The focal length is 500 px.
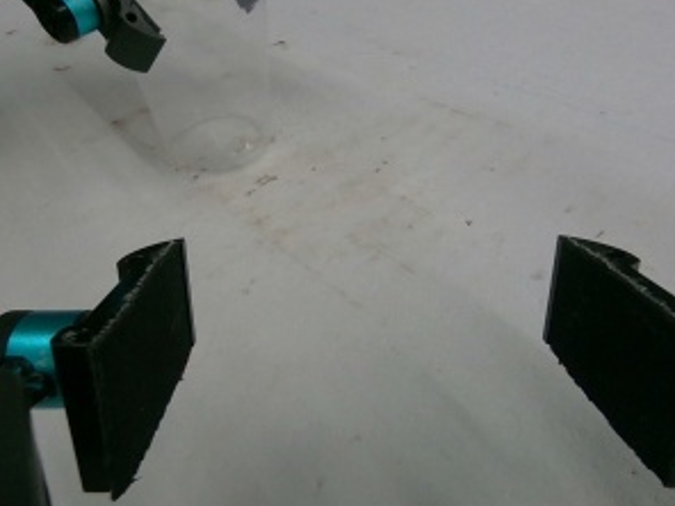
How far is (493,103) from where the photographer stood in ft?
0.80

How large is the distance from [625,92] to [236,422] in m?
0.24

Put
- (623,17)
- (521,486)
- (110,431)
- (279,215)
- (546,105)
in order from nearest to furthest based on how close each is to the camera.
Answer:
(110,431), (521,486), (279,215), (546,105), (623,17)

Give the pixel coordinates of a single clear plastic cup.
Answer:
(206, 85)

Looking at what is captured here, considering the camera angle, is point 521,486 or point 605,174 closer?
point 521,486

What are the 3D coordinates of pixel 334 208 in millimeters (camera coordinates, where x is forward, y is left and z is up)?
(192, 1, 17)

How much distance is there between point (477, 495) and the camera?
0.12m

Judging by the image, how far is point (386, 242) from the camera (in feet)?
0.58

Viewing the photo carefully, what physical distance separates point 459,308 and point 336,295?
1.52 inches

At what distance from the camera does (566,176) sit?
0.20 meters

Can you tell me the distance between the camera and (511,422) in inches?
5.05

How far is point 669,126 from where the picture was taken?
22.4cm

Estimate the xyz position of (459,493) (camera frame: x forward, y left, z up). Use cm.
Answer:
(11.6, -2.8, -5.6)

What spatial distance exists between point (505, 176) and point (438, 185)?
0.090ft

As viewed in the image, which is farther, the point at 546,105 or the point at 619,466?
the point at 546,105

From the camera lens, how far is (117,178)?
21.2 cm

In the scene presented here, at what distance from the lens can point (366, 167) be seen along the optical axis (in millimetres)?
209
